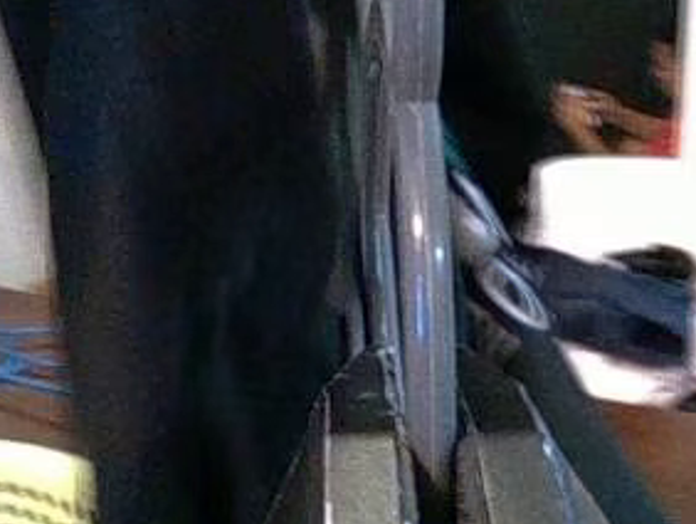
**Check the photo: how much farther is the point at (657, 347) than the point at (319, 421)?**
36.7 inches

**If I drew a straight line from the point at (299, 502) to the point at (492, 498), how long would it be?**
0.6 inches

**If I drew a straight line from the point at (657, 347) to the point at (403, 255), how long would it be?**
38.5 inches

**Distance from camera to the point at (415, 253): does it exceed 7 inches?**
No

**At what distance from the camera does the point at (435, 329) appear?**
3.6 inches

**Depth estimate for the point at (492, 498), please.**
3.0 inches

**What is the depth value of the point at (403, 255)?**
3.7 inches

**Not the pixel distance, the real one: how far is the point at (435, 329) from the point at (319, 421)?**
0.5 inches

